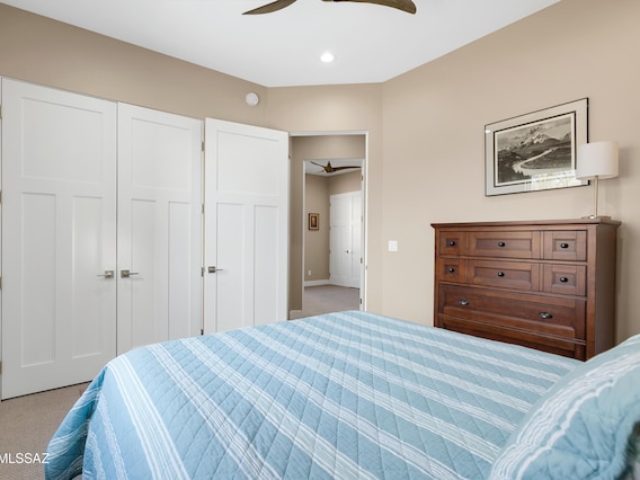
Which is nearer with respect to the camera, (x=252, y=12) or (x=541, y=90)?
(x=252, y=12)

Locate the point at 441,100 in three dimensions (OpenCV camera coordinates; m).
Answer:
(1.19, -1.37, 3.41)

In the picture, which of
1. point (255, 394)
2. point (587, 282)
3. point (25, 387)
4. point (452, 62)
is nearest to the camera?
point (255, 394)

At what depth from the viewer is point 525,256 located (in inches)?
90.9

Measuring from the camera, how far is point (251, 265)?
3689mm

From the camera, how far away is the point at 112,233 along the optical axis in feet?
9.67

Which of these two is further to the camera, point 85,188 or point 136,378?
point 85,188

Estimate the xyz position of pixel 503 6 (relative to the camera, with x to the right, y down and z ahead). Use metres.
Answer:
(1.39, -1.77, 2.64)

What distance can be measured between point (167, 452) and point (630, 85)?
10.4ft

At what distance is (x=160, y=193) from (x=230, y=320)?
1.44 metres

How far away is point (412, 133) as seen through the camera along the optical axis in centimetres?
366

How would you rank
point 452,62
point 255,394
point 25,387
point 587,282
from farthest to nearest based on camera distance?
point 452,62
point 25,387
point 587,282
point 255,394

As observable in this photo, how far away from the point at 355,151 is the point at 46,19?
389 cm

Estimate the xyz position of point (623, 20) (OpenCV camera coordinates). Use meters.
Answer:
(1.98, -1.43, 2.29)

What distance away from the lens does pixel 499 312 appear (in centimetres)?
245

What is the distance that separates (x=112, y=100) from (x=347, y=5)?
213 centimetres

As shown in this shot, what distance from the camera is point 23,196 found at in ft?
8.47

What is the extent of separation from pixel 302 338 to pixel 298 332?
3.9 inches

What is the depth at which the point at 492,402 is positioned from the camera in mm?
983

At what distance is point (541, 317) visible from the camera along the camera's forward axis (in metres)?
2.23

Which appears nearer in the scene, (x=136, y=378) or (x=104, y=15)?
(x=136, y=378)

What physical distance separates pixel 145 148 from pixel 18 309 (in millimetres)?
1633

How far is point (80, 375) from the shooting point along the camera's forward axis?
110 inches
